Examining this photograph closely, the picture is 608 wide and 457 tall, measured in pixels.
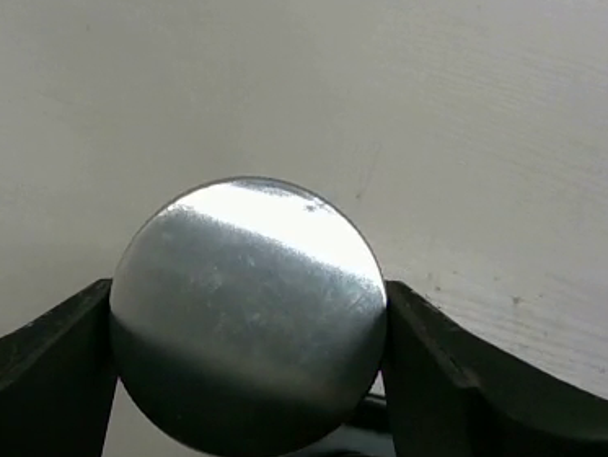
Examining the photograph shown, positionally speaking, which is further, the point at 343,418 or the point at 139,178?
the point at 139,178

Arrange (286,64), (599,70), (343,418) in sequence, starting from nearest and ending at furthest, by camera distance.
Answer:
(343,418) < (286,64) < (599,70)

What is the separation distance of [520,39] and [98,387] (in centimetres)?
30.4

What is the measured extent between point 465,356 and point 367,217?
220 millimetres

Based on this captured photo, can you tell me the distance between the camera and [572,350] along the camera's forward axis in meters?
0.317

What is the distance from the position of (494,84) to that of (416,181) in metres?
0.071

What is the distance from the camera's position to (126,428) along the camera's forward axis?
0.281 metres

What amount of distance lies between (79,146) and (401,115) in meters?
0.162

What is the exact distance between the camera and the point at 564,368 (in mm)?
315

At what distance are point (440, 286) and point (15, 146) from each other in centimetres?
21.7

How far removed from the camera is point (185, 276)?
0.422 ft

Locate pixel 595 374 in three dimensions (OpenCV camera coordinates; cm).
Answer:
(14.2, 7.1, 31.6)

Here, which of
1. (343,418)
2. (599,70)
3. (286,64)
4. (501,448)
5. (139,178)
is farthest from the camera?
(599,70)

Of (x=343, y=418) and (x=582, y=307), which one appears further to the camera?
(x=582, y=307)

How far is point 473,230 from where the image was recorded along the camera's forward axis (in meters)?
0.322

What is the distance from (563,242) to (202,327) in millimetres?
251

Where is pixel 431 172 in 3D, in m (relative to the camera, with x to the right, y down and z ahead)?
(0.064, -0.029, 0.325)

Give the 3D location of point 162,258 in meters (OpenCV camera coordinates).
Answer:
(-0.029, 0.006, 0.130)

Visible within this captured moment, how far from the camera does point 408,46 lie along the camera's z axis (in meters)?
0.337

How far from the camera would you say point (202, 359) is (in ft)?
0.414

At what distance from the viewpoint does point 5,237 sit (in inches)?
11.41

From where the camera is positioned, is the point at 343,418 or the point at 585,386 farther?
the point at 585,386

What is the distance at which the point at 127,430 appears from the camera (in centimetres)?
28.1
